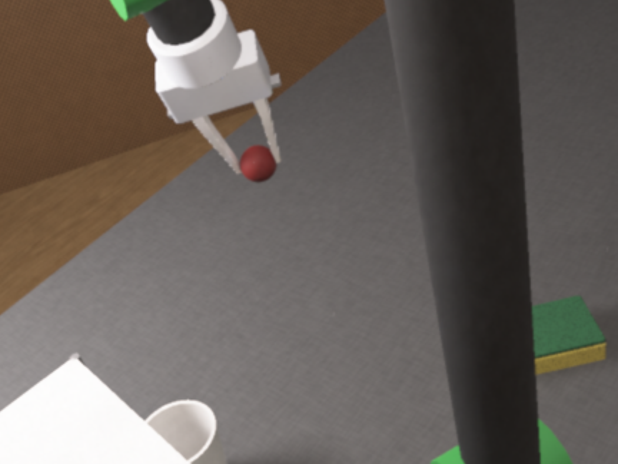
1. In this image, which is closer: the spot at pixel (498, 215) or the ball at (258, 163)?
Going with the spot at pixel (498, 215).
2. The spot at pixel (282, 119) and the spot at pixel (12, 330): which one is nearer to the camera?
The nearer one is the spot at pixel (12, 330).
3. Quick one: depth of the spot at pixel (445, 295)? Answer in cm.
Roughly 45.4 centimetres.
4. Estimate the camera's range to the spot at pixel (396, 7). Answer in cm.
Estimated at 34.5 centimetres.
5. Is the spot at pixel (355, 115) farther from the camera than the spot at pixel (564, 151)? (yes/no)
Yes
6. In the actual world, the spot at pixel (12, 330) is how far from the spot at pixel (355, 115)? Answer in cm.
Just about 69.0 centimetres.
